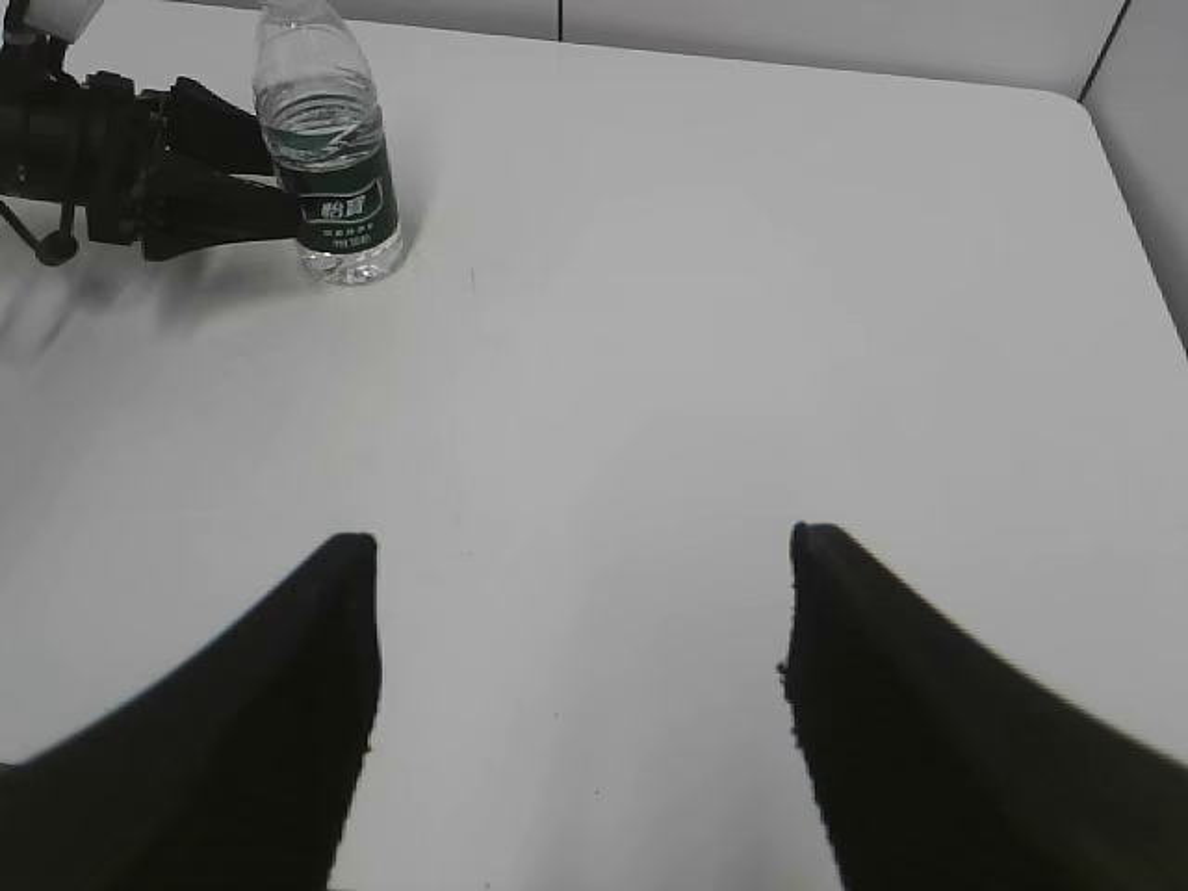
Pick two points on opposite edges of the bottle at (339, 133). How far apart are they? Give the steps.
Actual span ~ 5.6 cm
Opposite edges: (269, 152), (382, 123)
Span in the image = sqrt((382 - 269)**2 + (152 - 123)**2) = 117 px
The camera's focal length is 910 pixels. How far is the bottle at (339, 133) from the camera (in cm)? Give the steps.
Depth = focal length * actual span / span in the image = 910 * 5.6 / 117 = 43.6 cm
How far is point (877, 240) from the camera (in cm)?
54.5
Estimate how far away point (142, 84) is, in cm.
61.2
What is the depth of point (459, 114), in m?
0.609
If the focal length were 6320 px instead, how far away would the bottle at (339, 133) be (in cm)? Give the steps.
Depth = focal length * actual span / span in the image = 6320 * 5.6 / 117 = 302.5 cm
